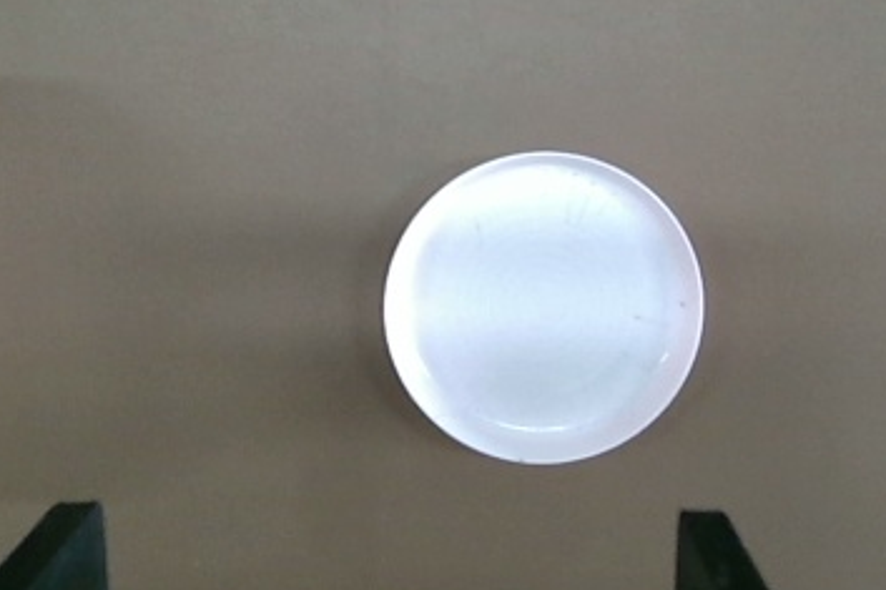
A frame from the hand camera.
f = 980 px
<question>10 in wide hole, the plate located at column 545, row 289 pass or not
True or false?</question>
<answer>true</answer>
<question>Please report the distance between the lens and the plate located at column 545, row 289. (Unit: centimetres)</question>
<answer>57.7</answer>
